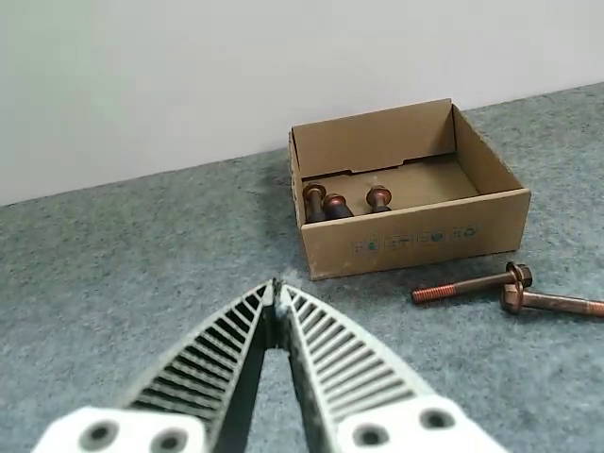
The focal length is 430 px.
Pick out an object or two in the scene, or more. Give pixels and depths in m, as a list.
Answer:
- cardboard box (416,241): 0.294 m

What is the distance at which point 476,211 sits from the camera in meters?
0.281

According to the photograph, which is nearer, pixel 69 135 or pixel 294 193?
pixel 294 193

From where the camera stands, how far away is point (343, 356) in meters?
0.097

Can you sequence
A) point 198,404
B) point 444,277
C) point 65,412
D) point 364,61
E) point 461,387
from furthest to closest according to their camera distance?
point 364,61
point 444,277
point 65,412
point 461,387
point 198,404

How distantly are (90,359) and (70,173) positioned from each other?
0.256 meters

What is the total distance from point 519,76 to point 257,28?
29.4cm

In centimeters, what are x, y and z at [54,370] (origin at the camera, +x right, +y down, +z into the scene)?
(-16.4, 9.6, 28.3)

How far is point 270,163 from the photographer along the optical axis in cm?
45.9

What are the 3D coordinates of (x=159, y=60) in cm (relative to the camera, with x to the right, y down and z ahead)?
(-13.6, -15.9, 41.3)

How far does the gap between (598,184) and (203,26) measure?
373 mm

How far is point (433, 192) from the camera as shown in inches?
14.66

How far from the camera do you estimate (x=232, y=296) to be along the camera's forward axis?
1.024 ft

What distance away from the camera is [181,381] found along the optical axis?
0.292 ft

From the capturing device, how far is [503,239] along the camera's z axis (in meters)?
0.298

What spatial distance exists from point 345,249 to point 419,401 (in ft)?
0.712

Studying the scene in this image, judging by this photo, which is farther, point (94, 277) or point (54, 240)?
point (54, 240)

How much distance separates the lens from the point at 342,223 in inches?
11.04
